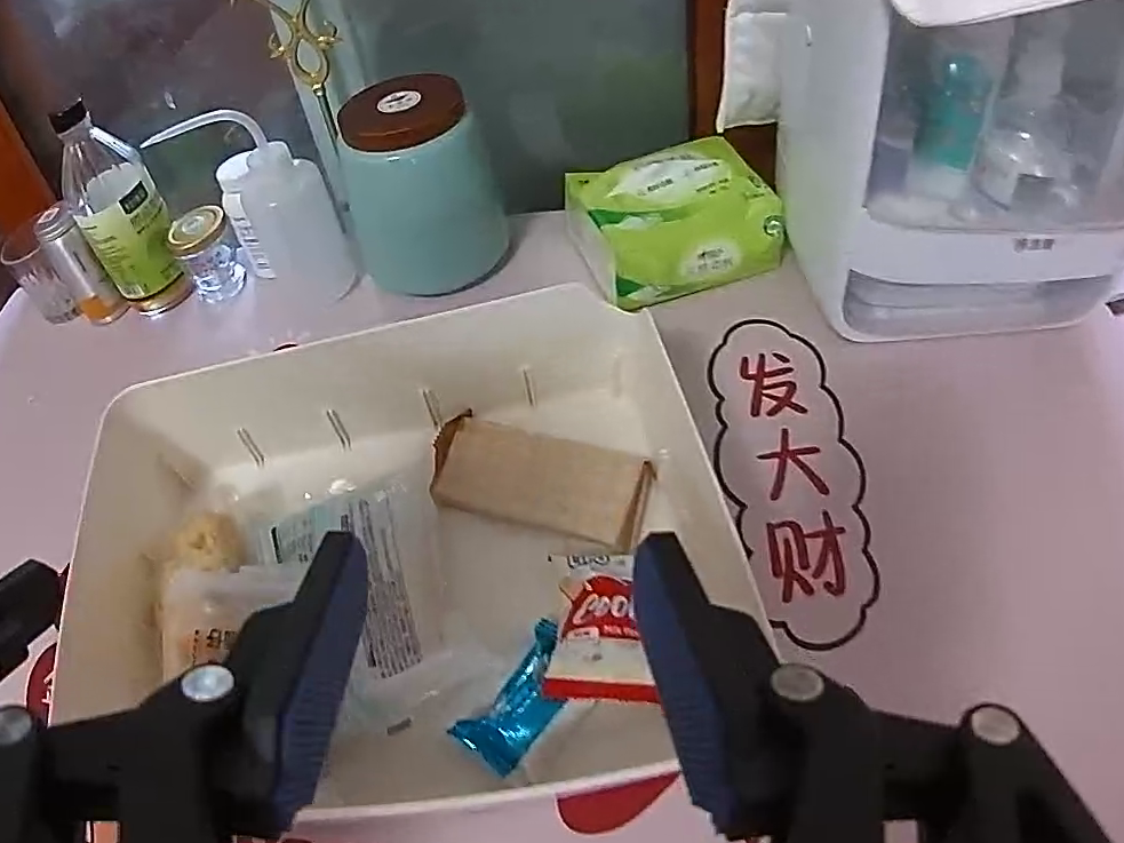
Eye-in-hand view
**Question:** Which way must the green tissue pack move to reach the teal canister, left or right?
**Answer:** left

**Question:** Does the teal canister have a width below 20cm? Write 1 for yes and 0 for no.
**Answer:** 1

